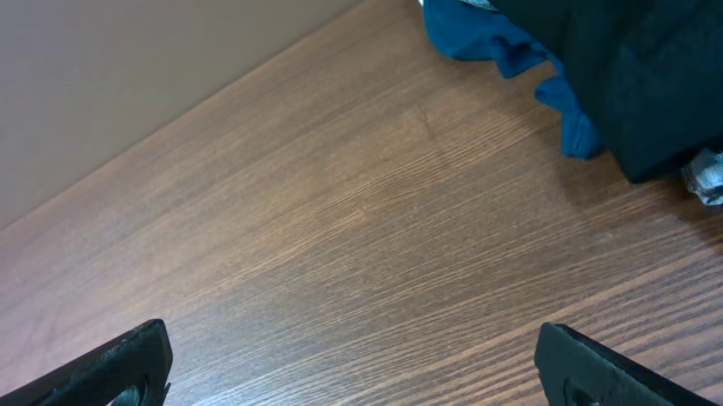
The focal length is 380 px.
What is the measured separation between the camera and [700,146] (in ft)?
0.568

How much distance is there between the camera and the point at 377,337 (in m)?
0.233

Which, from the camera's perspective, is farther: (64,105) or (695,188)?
(64,105)

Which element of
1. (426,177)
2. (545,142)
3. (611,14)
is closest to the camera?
(611,14)

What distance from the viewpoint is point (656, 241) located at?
0.195 m

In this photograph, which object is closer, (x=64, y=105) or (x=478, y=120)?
(x=478, y=120)

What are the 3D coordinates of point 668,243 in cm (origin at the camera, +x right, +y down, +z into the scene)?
(15.6, 2.0, 19.3)

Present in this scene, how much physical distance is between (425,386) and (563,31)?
0.739ft

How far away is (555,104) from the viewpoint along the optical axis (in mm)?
251

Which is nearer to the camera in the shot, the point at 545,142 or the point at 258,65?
the point at 545,142

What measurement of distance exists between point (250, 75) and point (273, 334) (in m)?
0.425

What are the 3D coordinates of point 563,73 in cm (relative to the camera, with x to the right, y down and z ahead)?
(13.0, -8.3, 24.3)

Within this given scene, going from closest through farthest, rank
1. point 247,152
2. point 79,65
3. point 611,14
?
point 611,14, point 247,152, point 79,65

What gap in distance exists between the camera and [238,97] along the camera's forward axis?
0.541 m

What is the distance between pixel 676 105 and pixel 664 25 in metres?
0.041

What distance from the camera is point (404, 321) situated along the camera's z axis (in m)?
0.231

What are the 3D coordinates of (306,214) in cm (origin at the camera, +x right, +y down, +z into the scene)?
(-4.7, 1.0, 32.8)

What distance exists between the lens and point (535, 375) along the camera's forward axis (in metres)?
0.185

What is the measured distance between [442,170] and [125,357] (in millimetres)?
245

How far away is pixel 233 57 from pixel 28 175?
39.4 cm

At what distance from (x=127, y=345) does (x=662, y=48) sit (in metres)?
0.246

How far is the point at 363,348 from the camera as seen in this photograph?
0.233 meters

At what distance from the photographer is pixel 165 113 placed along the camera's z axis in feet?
1.961
